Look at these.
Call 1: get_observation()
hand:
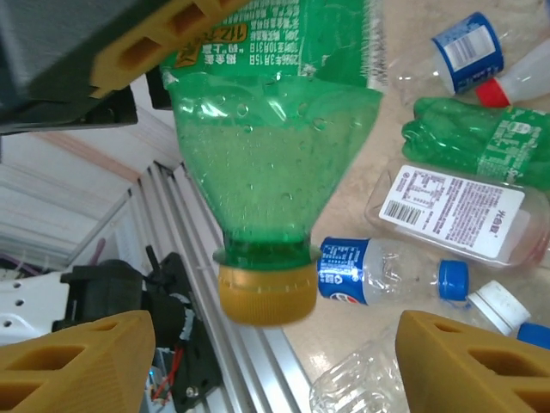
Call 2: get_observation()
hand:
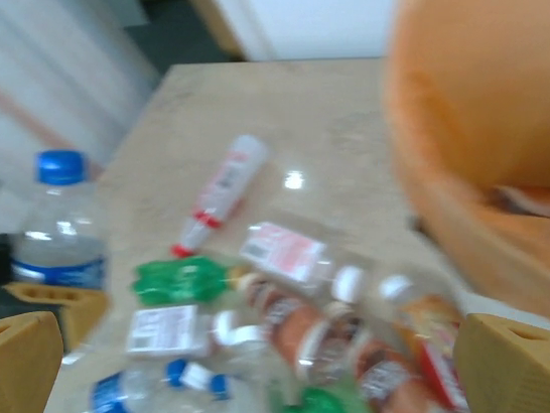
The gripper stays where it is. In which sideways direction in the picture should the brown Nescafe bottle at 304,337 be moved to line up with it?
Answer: left
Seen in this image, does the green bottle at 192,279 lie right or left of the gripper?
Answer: left
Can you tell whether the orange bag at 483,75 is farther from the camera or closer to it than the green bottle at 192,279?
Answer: closer
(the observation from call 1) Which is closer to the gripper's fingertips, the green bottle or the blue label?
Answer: green bottle
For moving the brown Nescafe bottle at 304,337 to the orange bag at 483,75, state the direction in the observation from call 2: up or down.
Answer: up
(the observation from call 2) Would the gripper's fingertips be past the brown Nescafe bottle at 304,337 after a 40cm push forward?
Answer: Yes
